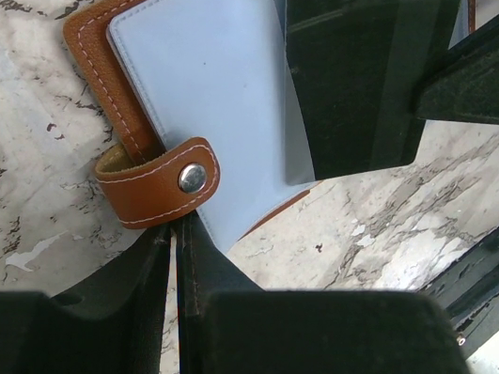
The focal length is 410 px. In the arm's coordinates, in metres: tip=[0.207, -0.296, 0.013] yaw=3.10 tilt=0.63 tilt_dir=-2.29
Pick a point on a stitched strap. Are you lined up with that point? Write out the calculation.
Stitched strap: at (148, 198)
Where the gripper would land, going straight down: (171, 217)
Error right in the picture: about -0.015 m
Error up in the picture: about 0.019 m
Picture right, in the arm's axes = (cos(yaw), sin(yaw)) = (cos(3.10), sin(3.10)) = (-0.999, 0.042)
Picture up, in the arm's axes = (-sin(yaw), cos(yaw)) = (-0.042, -0.999)
Move = error right * picture right + error up * picture up = -0.015 * (-0.999, 0.042) + 0.019 * (-0.042, -0.999) = (0.014, -0.020) m
New position = tip + move = (0.207, -0.296) + (0.014, -0.020) = (0.221, -0.316) m
Length of the move = sqrt(0.014^2 + (-0.020)^2) = 0.024 m
Lined up (within 0.02 m)? 0.024 >= 0.02, so no
